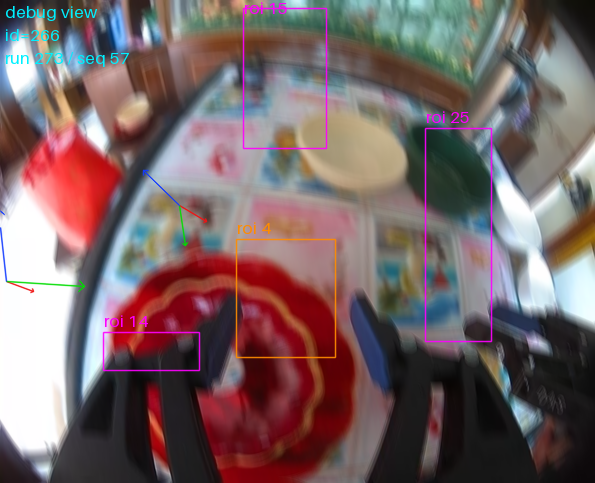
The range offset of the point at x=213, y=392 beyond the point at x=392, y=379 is 9.8 centimetres.
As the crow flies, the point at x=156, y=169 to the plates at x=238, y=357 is 26.1 centimetres.
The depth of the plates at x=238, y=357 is 17.8 centimetres.
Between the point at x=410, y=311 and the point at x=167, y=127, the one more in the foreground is the point at x=410, y=311.
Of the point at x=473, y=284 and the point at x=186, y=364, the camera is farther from the point at x=473, y=284.
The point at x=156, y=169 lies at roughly 26.5 centimetres from the camera.
